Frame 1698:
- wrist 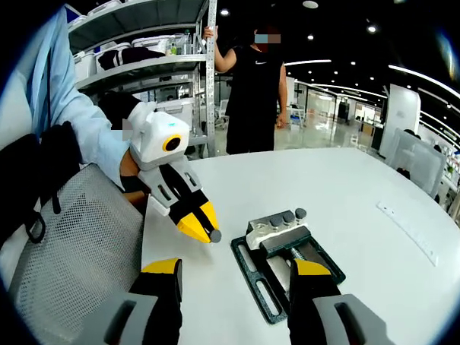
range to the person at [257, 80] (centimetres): 96.1
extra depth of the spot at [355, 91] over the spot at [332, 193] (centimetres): 358.2
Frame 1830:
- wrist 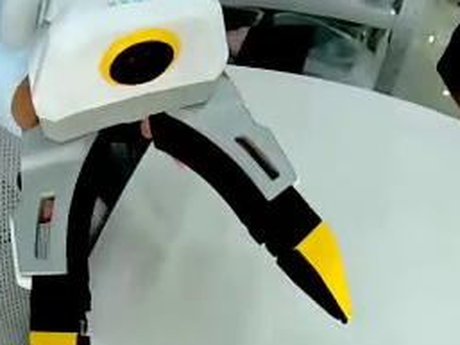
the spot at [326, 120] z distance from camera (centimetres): 41.2
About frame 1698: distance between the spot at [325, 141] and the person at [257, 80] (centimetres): 306.5
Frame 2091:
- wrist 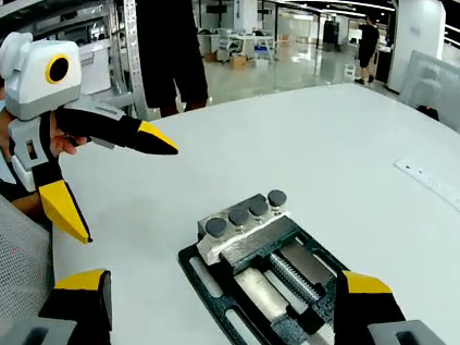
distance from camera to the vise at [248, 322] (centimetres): 16.9
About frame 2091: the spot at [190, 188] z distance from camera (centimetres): 32.5
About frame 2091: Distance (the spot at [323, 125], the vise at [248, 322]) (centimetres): 45.3
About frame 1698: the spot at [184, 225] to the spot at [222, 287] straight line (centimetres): 9.9
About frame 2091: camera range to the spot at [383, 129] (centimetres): 49.8
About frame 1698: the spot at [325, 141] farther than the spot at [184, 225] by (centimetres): 306.3
